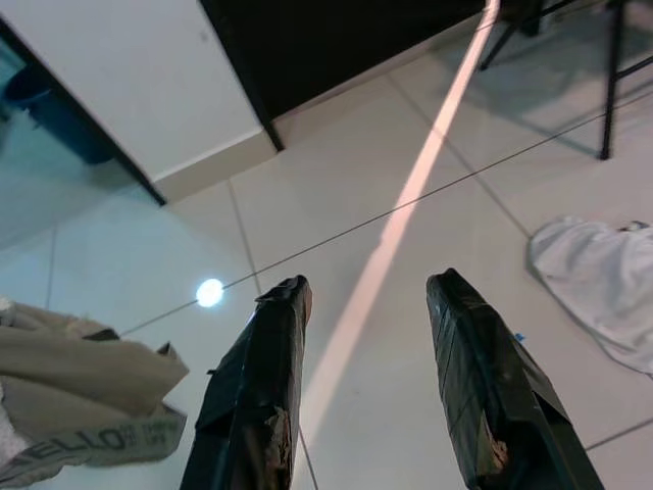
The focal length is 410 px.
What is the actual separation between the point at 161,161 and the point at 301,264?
450 mm

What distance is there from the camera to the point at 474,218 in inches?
35.64

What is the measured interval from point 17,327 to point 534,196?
3.002 feet

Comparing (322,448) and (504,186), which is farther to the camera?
(504,186)

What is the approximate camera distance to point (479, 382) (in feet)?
0.233

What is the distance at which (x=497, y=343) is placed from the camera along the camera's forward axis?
0.069m

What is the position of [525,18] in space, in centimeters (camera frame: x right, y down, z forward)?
(49.6, -57.0, 104.7)

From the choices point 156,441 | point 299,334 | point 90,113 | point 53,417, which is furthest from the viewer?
point 90,113

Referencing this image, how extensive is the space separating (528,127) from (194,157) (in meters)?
0.830

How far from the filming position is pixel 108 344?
0.311 meters

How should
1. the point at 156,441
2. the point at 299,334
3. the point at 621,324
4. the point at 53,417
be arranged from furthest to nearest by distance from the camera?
the point at 621,324 > the point at 156,441 > the point at 53,417 > the point at 299,334

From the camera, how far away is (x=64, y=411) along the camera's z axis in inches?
10.76

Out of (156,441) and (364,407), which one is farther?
(364,407)

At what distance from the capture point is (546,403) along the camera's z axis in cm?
6.4

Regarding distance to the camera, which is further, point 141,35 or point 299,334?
point 141,35

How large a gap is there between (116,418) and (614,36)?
95.0cm

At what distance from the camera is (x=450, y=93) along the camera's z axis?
3.686 ft

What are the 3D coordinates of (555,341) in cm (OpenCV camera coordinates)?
(40.1, 17.2, 73.8)

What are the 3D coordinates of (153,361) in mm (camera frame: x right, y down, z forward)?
(-145, 97, 344)

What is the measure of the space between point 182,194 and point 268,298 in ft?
3.697

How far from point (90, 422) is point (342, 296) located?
24.71 inches

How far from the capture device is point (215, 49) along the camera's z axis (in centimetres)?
89.9

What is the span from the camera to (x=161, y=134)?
3.252ft
